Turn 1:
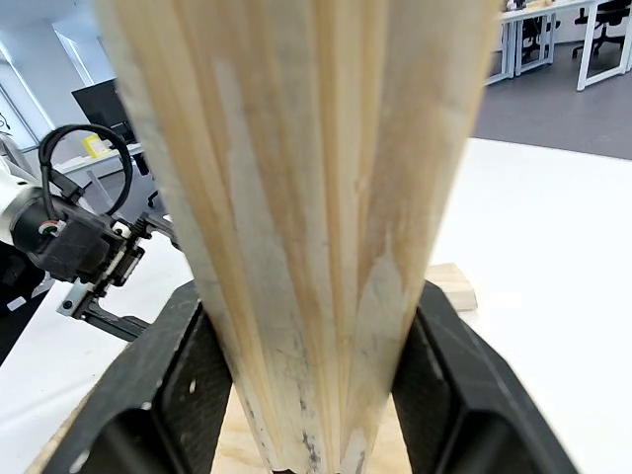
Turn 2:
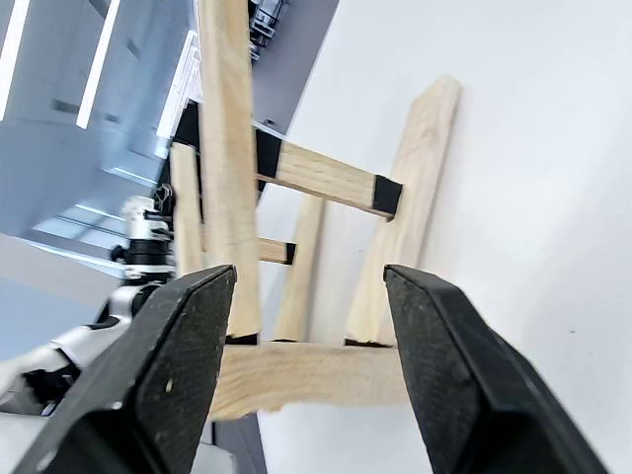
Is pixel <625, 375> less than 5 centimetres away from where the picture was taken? No.
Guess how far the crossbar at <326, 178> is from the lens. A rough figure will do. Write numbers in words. Twenty centimetres.
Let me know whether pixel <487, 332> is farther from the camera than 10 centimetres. No.
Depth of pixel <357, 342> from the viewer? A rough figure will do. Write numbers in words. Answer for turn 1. Six centimetres.
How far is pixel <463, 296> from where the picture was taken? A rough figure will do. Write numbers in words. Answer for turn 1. Twenty-one centimetres.
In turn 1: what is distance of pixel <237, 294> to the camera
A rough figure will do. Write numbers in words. Six centimetres.
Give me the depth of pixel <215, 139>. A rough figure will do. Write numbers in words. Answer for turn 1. Four centimetres.
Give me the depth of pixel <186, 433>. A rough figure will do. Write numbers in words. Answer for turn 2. Seven centimetres.
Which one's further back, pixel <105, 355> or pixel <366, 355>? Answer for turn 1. Pixel <105, 355>.
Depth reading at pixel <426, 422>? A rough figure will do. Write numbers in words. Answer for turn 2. Seven centimetres.
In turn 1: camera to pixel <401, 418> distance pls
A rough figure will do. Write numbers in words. Seven centimetres.
